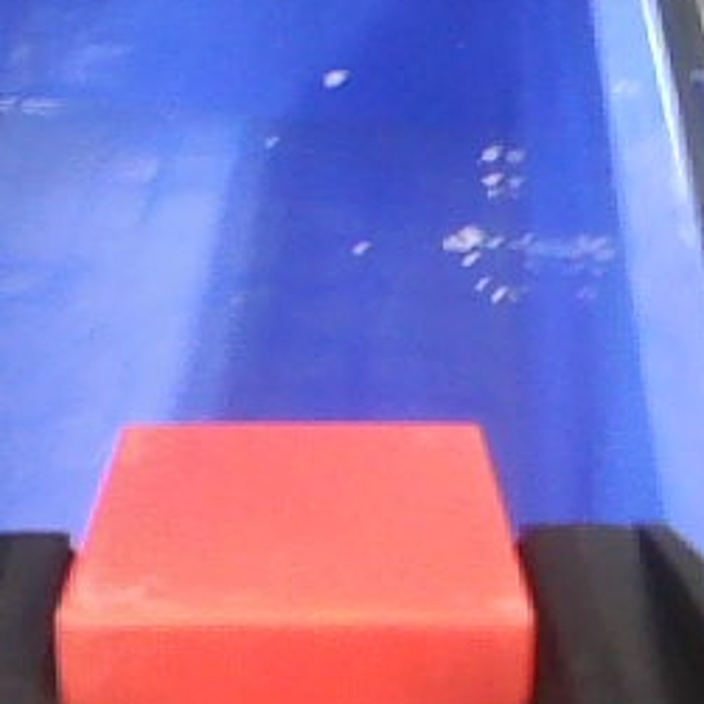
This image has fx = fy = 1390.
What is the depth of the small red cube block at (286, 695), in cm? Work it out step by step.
Actual size ≈ 3.1 cm
Edge pixels: (60, 695), (531, 695)
Size in pixels = 531 − 60 = 471 px
Depth = focal length × actual size ÷ size in pixels = 1390 × 3.1 ÷ 471 = 9.1 cm
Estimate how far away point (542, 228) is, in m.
0.537
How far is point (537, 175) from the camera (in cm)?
54.8
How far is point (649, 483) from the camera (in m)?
0.278
